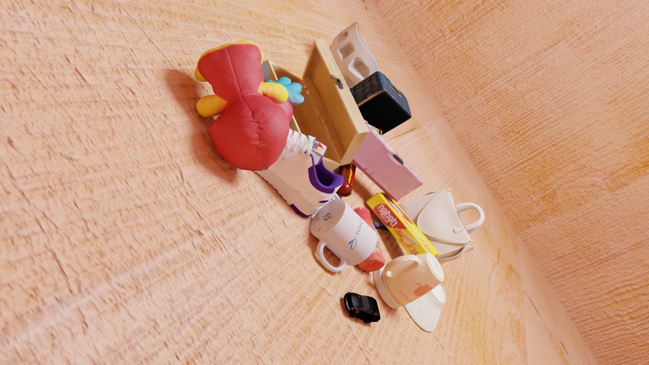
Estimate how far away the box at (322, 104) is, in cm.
99.1
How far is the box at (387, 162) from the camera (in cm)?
107.9
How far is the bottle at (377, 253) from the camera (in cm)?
96.9
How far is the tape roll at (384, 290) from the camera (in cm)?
98.4
